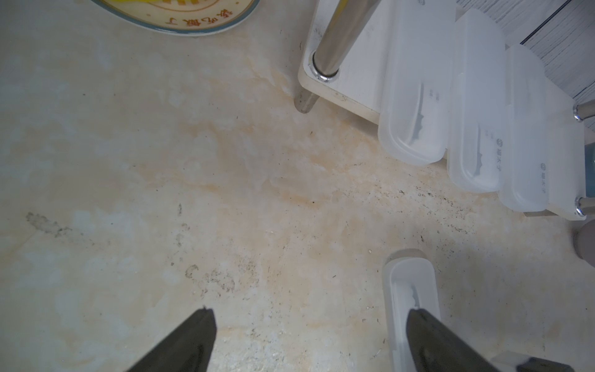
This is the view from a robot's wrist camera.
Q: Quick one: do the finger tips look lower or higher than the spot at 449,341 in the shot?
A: higher
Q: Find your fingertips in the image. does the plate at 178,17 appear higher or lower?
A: higher
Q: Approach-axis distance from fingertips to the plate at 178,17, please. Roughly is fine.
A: 20 cm
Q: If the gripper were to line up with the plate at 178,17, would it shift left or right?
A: left
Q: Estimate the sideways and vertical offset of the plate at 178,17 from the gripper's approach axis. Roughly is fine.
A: left: 12 cm and up: 14 cm
